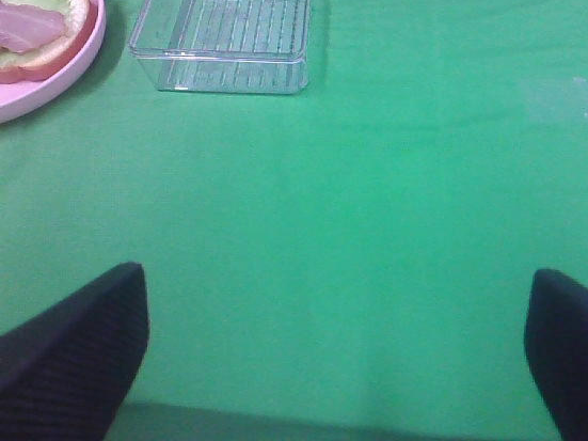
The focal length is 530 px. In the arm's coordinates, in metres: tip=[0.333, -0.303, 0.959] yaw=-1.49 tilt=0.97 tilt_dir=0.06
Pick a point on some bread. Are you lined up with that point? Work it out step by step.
Bread: pixel (36, 64)
Going straight down, the gripper lands at: (322, 439)
Error right in the picture ~ -0.223 m
Error up in the picture ~ 0.261 m
Picture right, in the arm's axes = (cos(yaw), sin(yaw)) = (cos(-1.49), sin(-1.49)) = (0.081, -0.997)
Picture up, in the arm's axes = (-sin(yaw), cos(yaw)) = (0.997, 0.081)
Move = error right * picture right + error up * picture up = -0.223 * (0.081, -0.997) + 0.261 * (0.997, 0.081) = (0.242, 0.243) m
New position = tip + move = (0.333, -0.303) + (0.242, 0.243) = (0.575, -0.060) m
Distance to move = sqrt(0.242**2 + 0.243**2) = 0.343 m
Lined up (within 0.02 m)? 0.343 >= 0.02, so no
